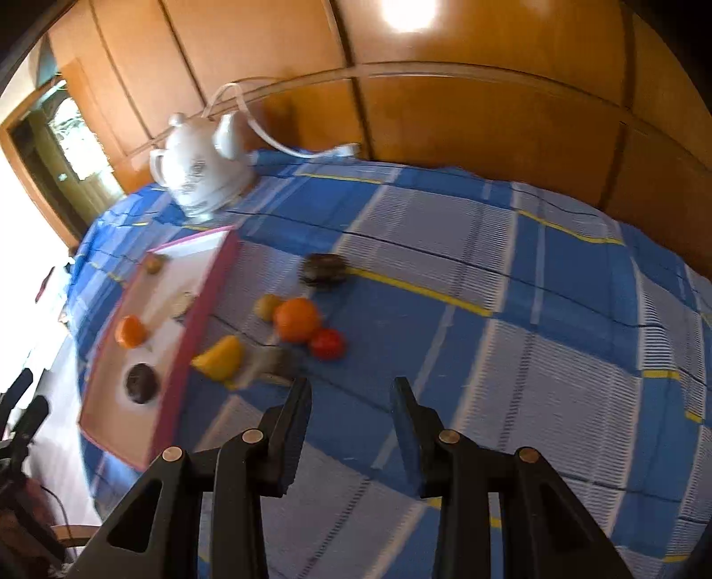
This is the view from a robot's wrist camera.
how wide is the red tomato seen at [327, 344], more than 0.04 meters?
no
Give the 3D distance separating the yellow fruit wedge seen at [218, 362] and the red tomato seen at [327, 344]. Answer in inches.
3.9 inches
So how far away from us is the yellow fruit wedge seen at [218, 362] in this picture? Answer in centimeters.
21.8 centimeters
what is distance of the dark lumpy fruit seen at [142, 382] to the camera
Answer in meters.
0.217 meters
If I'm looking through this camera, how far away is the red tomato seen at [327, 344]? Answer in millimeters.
215 millimeters
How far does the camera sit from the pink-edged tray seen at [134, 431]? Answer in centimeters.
21.3 centimeters
